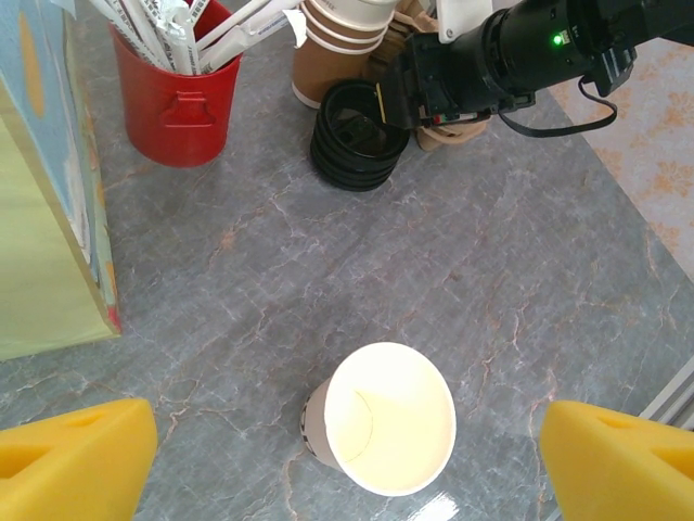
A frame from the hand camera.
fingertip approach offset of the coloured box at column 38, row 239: 0.085 meters
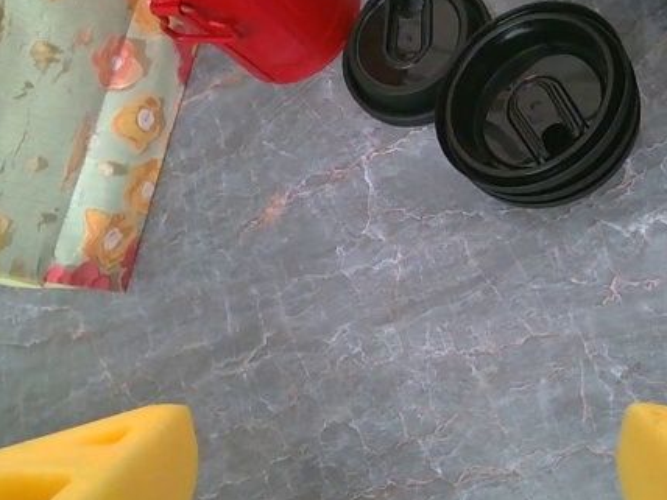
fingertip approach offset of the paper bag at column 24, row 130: 0.228 meters
